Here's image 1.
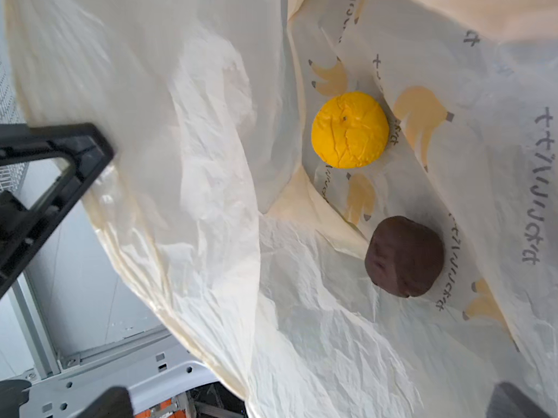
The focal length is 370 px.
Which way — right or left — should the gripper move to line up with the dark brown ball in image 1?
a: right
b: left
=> a: right
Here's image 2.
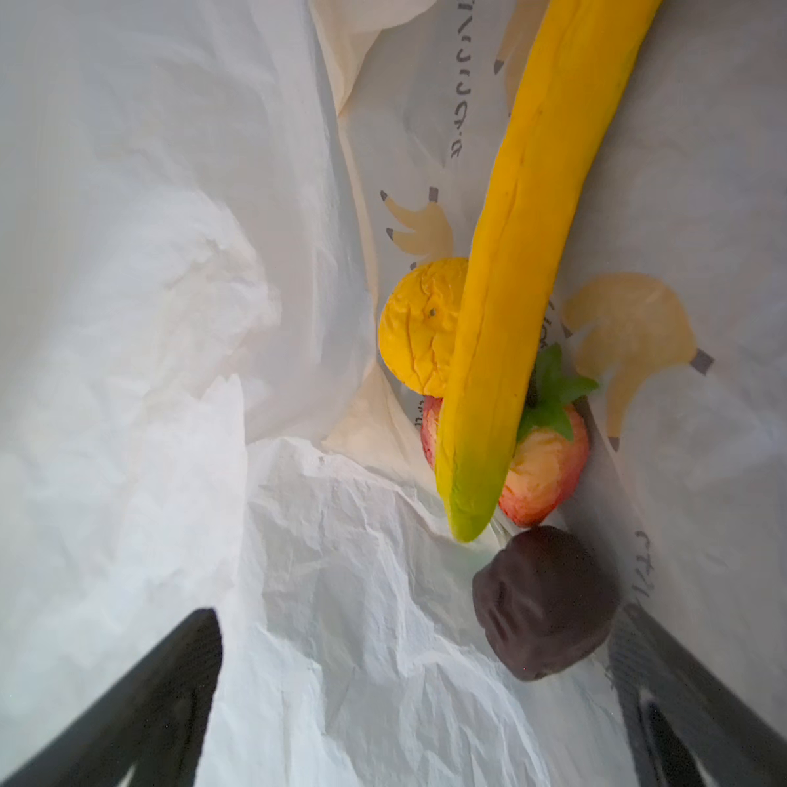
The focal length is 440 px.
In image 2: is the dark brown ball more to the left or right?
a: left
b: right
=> b: right
